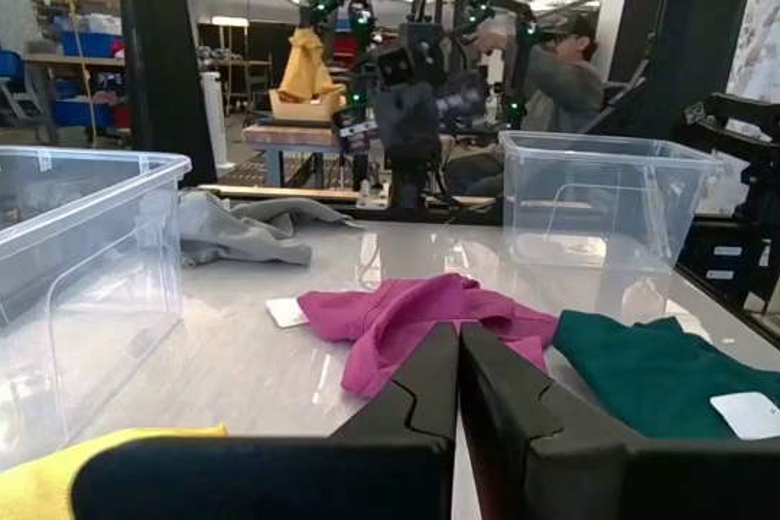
Which side of the fingers is the pink towel at (383,318) on, and how far over (cm)?

3.7 centimetres to the left

Estimate how much forward motion is left before the fingertips draw even with the dark green towel at (653,370). Report lengths in cm.

~22.2 centimetres

How far is the pink towel at (383,318) from where the picture was taken (cm)?

~35.5 centimetres

Horizontal alignment with the white label at (756,419) requires moving which way, left or right?

Right

For alignment with the dark green towel at (653,370), would you move the gripper left or right?

Right

